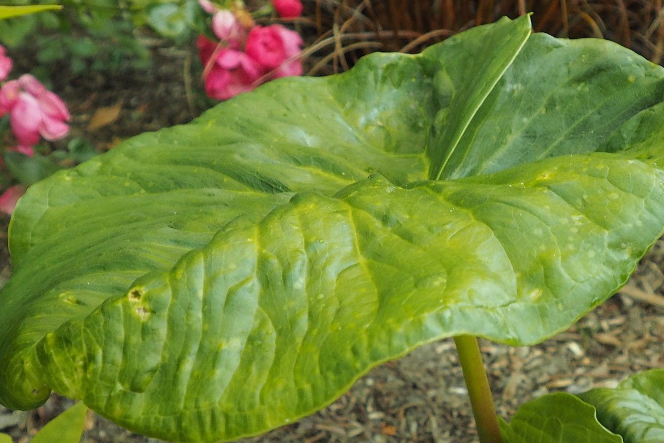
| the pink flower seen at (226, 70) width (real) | 4 centimeters. |
